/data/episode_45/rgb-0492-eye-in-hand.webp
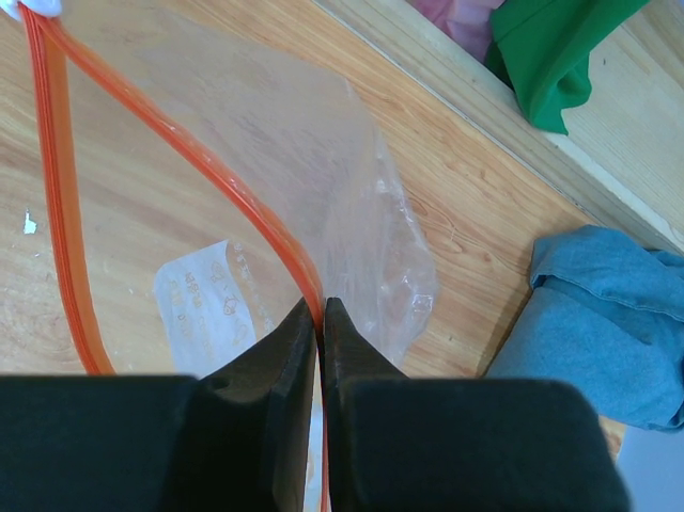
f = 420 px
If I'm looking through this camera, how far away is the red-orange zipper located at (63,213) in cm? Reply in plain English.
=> The distance between the lens and the red-orange zipper located at (63,213) is 28.9 centimeters.
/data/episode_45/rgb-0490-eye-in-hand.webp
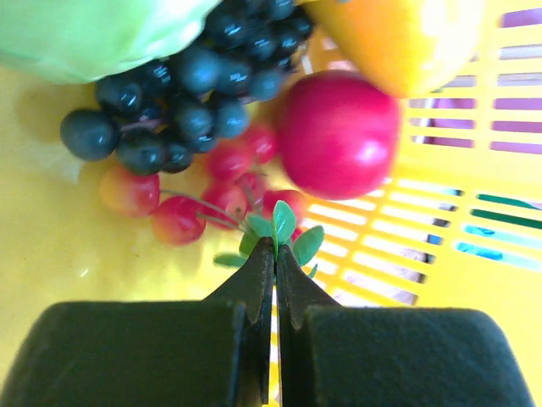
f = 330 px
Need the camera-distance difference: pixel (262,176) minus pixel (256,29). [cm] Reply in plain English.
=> Seen from the camera, pixel (262,176) lies further off than pixel (256,29) by about 5.0 centimeters.
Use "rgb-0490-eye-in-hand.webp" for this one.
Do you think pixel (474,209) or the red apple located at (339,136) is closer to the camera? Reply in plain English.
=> Of pixel (474,209) and the red apple located at (339,136), the one in front from the camera's view is the red apple located at (339,136).
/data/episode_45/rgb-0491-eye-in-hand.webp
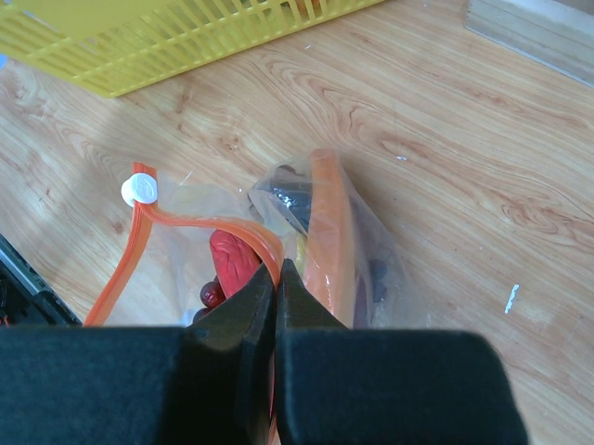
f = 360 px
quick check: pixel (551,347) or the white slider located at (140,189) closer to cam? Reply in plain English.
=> Of the two, pixel (551,347) and the white slider located at (140,189), the one nearest the camera is the white slider located at (140,189).
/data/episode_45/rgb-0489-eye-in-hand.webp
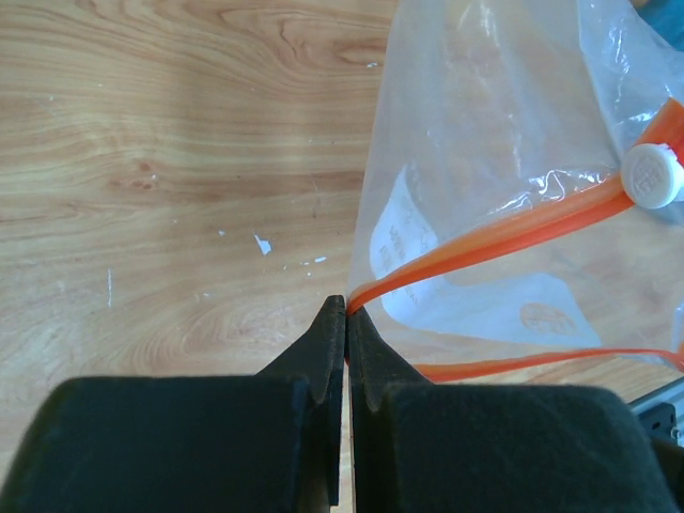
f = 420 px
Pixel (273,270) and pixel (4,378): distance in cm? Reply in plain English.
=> Taking depth into account, pixel (273,270) and pixel (4,378) are 15.5 centimeters apart.
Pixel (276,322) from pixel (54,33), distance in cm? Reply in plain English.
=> Straight-line distance, pixel (276,322) to pixel (54,33): 20.6 centimeters.
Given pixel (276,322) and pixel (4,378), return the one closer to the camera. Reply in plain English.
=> In the comparison between pixel (276,322) and pixel (4,378), the closer to the camera is pixel (4,378).
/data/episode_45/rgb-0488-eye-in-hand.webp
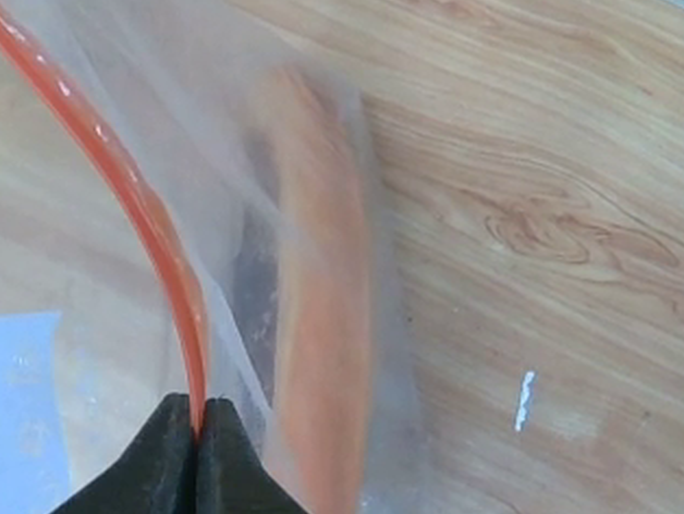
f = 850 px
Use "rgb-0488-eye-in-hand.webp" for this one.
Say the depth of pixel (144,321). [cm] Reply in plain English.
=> From the lens, pixel (144,321) is about 36.7 centimeters away.
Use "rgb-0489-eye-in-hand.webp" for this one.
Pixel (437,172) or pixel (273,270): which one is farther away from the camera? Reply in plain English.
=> Between pixel (437,172) and pixel (273,270), the more distant from the lens is pixel (437,172).
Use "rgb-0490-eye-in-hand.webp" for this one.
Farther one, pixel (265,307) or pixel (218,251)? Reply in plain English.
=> Given pixel (265,307) and pixel (218,251), the farther one from the lens is pixel (218,251).
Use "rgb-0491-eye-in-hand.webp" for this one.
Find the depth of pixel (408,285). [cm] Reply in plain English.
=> The scene depth at pixel (408,285) is 32.7 centimeters.
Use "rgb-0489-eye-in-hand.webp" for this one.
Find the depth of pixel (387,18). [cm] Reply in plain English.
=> The camera is separated from pixel (387,18) by 31.8 centimeters.
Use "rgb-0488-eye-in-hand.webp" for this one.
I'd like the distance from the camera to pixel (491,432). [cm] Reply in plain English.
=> From the look of it, pixel (491,432) is 36.5 centimeters from the camera.
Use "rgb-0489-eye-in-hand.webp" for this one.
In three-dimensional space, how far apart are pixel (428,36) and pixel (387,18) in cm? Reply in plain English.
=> The vector from pixel (428,36) to pixel (387,18) has a length of 3.7 centimeters.
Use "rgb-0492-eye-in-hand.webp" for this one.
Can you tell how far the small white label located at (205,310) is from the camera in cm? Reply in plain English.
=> The z-distance from the camera to the small white label located at (205,310) is 31.8 centimeters.
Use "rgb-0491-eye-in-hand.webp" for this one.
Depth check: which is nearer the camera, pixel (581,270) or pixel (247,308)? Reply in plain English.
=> Of pixel (581,270) and pixel (247,308), the one in front from the camera's view is pixel (247,308).
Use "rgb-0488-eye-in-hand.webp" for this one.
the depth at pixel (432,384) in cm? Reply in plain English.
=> The z-distance from the camera to pixel (432,384) is 36.7 centimeters.
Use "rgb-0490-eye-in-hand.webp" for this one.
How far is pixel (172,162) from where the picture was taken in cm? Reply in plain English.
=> Relative to the camera, pixel (172,162) sits at a depth of 13.7 centimeters.
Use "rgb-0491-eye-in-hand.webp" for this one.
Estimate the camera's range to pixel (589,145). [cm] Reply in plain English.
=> The depth of pixel (589,145) is 30.3 centimeters.
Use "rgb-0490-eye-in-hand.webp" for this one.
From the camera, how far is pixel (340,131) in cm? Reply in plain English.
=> Seen from the camera, pixel (340,131) lies at a depth of 17.6 centimeters.
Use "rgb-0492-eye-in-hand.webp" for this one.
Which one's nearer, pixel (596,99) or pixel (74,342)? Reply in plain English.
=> In the depth comparison of pixel (596,99) and pixel (74,342), the closer one is pixel (74,342).
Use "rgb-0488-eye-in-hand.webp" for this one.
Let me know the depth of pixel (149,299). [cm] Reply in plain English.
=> Pixel (149,299) lies at roughly 36.8 centimeters from the camera.
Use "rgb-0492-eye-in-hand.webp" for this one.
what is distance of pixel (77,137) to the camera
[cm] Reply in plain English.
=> Pixel (77,137) lies at roughly 29.3 centimeters from the camera.
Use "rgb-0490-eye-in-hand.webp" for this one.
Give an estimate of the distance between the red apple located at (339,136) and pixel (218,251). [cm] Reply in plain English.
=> Straight-line distance, the red apple located at (339,136) to pixel (218,251): 9.9 centimeters.
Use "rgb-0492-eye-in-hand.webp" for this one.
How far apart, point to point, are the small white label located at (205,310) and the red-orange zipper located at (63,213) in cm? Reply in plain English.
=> A string stretched from the small white label located at (205,310) to the red-orange zipper located at (63,213) would measure 11.9 centimeters.
